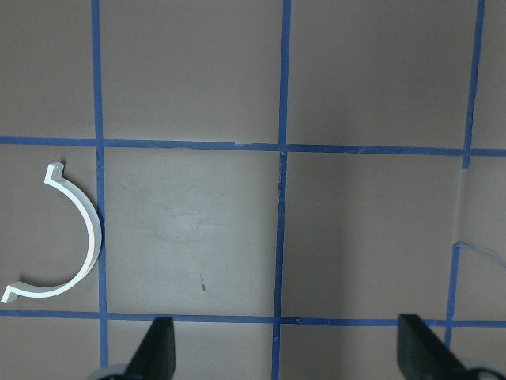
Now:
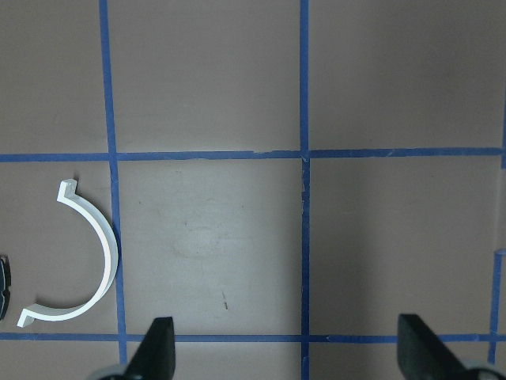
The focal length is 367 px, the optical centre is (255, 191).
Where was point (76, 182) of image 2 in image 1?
[63, 165]
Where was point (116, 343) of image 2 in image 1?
[97, 320]
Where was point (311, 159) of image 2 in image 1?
[289, 152]
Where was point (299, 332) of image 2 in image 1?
[271, 314]
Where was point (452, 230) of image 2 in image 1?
[415, 224]
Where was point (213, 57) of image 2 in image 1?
[199, 52]
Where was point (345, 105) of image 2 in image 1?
[321, 103]
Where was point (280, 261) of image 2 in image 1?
[256, 247]
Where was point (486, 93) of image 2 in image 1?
[451, 97]
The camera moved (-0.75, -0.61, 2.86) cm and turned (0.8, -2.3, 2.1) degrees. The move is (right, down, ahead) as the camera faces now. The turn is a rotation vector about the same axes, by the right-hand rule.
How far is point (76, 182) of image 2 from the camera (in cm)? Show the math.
In image 1: (63, 165)
Lens distortion: small
With the camera's turn undone = (63, 165) rotated by (-0.8, 2.3, -2.1) degrees = (81, 177)
Parallax in x = 81 - 76 = 5 px, too small to triangulate
Depth by eye ≈ 46.2 cm
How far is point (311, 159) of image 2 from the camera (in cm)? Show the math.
In image 1: (289, 152)
Lens distortion: small
With the camera's turn undone = (289, 152) rotated by (-0.8, 2.3, -2.1) degrees = (302, 156)
Parallax in x = 302 - 311 = -9 px, too small to triangulate
Depth by eye ≈ 45.0 cm
